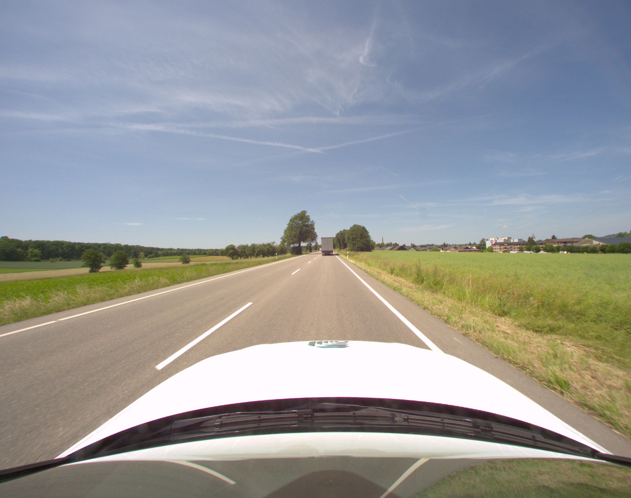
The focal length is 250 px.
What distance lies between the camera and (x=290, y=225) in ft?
246

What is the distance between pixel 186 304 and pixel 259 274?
27.3 feet

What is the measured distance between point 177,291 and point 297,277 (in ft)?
19.1

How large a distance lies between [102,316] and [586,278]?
49.8ft

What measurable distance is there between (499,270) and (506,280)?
335cm

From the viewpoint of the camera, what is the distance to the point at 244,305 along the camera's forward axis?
6823 mm

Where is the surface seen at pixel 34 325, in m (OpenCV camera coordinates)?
(-5.93, 1.60, 5.49)

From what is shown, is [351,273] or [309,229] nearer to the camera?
[351,273]

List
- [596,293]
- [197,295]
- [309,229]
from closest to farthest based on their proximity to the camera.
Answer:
[596,293]
[197,295]
[309,229]

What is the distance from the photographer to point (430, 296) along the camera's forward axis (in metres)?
7.67

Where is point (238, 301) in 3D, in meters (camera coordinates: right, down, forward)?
(-2.24, 1.53, 7.39)

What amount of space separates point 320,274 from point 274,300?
7685 millimetres

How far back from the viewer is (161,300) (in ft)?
25.8

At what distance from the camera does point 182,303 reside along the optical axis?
7329 mm

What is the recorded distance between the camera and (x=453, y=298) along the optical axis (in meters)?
8.09

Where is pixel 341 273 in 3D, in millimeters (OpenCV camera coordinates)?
(1579, 1488, 14973)

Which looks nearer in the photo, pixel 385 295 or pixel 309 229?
pixel 385 295

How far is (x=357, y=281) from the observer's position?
1133 cm

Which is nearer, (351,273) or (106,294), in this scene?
(106,294)

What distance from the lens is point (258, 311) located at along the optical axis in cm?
620

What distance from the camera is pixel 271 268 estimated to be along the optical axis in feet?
67.6

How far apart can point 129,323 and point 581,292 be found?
37.2 ft

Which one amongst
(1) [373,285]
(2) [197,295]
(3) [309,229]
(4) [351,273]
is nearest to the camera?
(2) [197,295]
